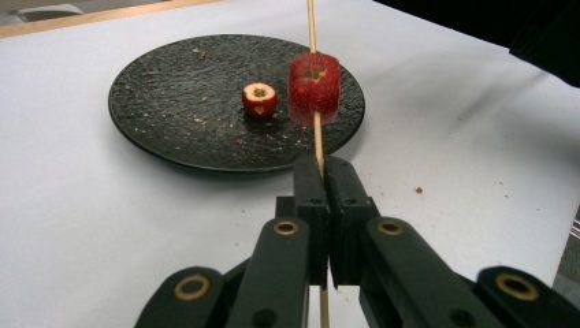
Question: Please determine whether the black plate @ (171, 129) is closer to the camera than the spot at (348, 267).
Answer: No

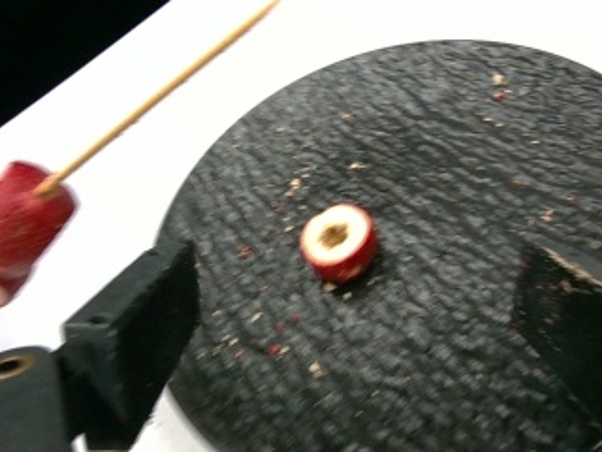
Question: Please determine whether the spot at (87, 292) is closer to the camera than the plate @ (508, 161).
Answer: No

